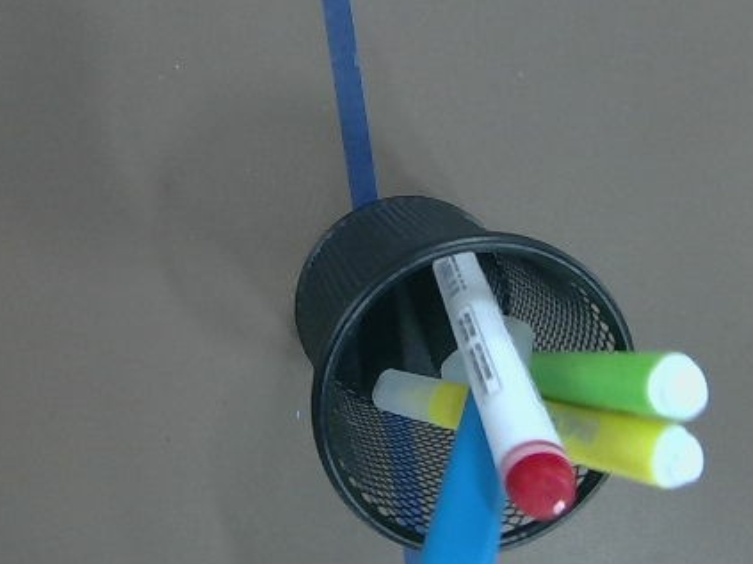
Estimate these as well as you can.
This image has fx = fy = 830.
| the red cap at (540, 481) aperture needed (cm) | 1.3 |
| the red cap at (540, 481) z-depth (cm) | 16.3 |
